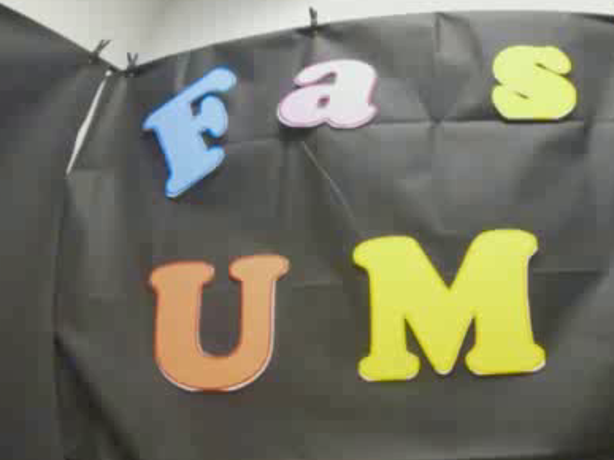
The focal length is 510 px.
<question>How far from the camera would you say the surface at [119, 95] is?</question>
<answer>60.5 inches or so.</answer>
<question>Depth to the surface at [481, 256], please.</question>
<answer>The surface at [481, 256] sits about 35.5 inches away.</answer>
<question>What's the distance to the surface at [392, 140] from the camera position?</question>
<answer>Maybe 42.2 inches.</answer>
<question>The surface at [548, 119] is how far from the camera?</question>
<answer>Roughly 38.5 inches from the viewpoint.</answer>
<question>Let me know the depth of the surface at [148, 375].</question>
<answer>41.7 inches or so.</answer>
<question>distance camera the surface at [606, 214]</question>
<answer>I'd say 33.4 inches.</answer>
